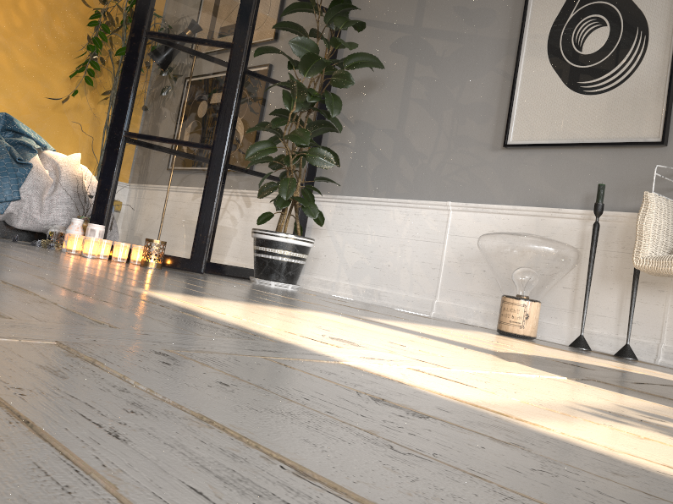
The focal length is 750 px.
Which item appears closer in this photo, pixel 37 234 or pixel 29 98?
pixel 37 234

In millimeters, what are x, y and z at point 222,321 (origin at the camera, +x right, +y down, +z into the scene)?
(-238, 144, 1578)

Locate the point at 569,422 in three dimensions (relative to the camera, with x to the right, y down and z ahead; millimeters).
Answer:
(313, 228, 1034)

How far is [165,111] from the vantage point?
12.7 feet

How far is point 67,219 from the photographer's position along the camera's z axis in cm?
411

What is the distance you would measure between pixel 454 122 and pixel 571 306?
1.21 m

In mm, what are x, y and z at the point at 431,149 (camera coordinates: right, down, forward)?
(520, -564, 4076)

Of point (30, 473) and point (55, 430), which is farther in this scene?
point (55, 430)

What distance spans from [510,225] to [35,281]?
2426mm

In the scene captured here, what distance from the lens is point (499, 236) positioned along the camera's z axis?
309 centimetres

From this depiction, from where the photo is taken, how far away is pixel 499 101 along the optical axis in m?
3.77

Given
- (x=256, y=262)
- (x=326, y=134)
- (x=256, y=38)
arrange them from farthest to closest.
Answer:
(x=326, y=134), (x=256, y=38), (x=256, y=262)

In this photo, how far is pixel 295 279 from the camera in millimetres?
4132

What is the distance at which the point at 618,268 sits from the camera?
3.18 metres

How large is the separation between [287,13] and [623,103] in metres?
1.98

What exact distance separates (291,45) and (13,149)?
1.68m

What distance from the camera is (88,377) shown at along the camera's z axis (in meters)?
0.76

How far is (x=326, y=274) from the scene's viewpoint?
458 cm

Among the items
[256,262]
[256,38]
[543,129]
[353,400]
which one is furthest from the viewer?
[256,38]

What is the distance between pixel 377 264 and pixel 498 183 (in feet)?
2.92

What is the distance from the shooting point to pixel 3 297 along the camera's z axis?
1322 mm

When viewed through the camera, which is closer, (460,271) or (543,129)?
(543,129)

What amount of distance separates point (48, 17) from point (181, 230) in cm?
339
